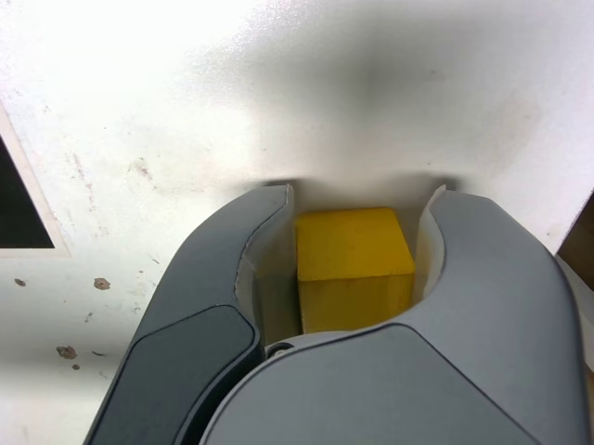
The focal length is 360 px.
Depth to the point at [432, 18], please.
The camera is separated from the point at [432, 18] by 11.2 centimeters.
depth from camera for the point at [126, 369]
The image puts the point at [126, 369] at a depth of 6.7 centimeters.
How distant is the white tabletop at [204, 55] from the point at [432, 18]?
The distance separating the point at [432, 18] and the white tabletop at [204, 55] is roughly 7.3 centimeters.
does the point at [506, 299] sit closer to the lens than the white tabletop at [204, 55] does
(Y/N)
Y
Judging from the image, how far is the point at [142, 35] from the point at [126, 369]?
The real-world distance between the point at [142, 35] and the point at [126, 369] is approximately 9.9 centimeters.
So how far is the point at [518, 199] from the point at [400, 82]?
The vector from the point at [518, 199] to the point at [400, 82] has a length of 7.5 centimeters.
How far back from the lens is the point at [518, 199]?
The point at [518, 199] appears at a camera distance of 15.2 centimeters.
